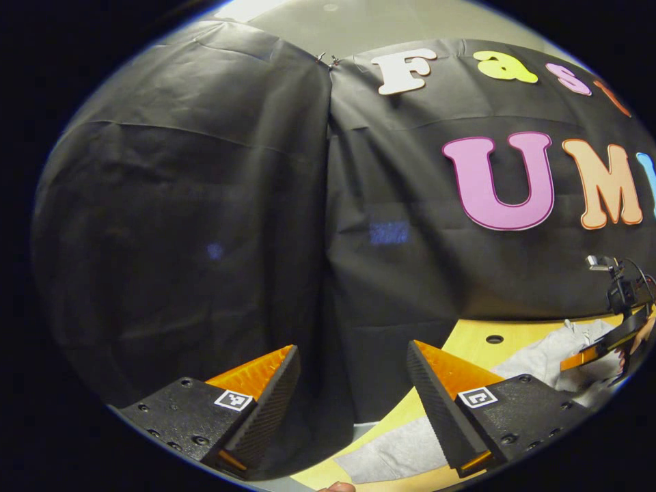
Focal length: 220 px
Please compare pixel (488, 122) and pixel (361, 139) and say which is nearer to the camera.
(A) pixel (488, 122) (B) pixel (361, 139)
(A) pixel (488, 122)
Let me check the distance from pixel (488, 122) to pixel (321, 153).
(A) 105.5 cm (B) 52.5 cm (C) 26.1 cm (D) 212.1 cm
(B) 52.5 cm
Length of the straight line joining pixel (361, 139) and pixel (391, 343)?
(A) 18.9 cm (B) 47.4 cm (C) 74.9 cm (D) 29.9 cm
(C) 74.9 cm
What's the depth to pixel (390, 194)?
(A) 61.1 cm (B) 120.9 cm
(A) 61.1 cm
What's the as-the-crow-flies distance from pixel (390, 194) to pixel (381, 279)?
(A) 40.4 cm (B) 14.5 cm (C) 28.7 cm (D) 20.4 cm
(C) 28.7 cm
